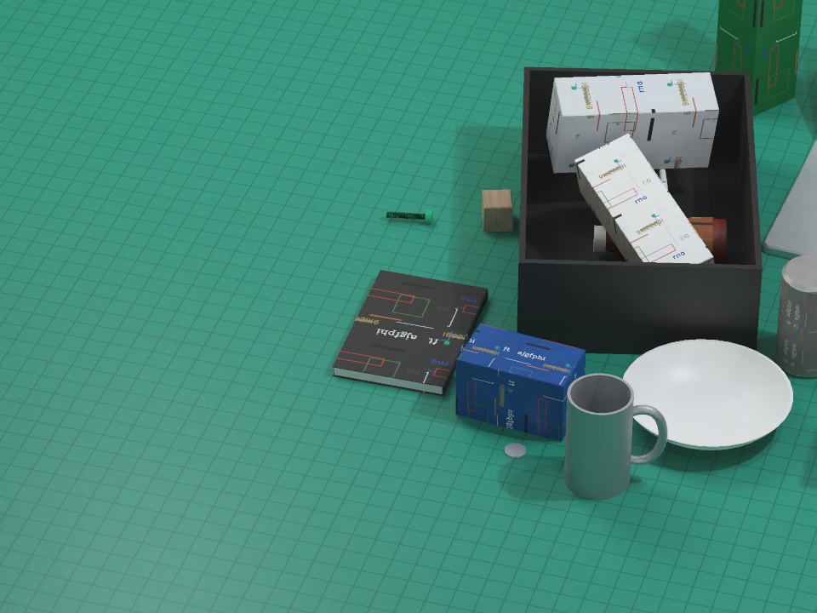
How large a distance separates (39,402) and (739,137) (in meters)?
0.902

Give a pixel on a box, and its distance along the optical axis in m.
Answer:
(636, 110), 4.025 m

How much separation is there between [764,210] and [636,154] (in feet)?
0.711

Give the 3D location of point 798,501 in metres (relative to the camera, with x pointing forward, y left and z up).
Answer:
(3.719, -0.403, -0.201)

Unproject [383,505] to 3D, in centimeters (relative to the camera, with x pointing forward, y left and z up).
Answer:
(371.3, 2.6, -20.5)

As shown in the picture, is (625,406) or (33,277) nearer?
(625,406)

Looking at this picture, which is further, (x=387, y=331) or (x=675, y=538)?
(x=387, y=331)

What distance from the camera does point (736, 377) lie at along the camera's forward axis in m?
3.863

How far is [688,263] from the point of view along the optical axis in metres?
3.845

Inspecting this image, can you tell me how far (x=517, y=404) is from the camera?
12.430 feet

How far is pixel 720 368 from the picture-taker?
3872 millimetres

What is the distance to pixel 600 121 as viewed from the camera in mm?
4025

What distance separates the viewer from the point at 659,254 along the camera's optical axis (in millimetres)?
3912

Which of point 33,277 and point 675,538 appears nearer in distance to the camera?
point 675,538

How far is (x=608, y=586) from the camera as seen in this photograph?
361.3 cm

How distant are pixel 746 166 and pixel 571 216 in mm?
213

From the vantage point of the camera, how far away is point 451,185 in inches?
164.10

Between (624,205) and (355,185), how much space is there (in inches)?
14.49

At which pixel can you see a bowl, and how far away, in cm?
(710, 392), 385.5 cm
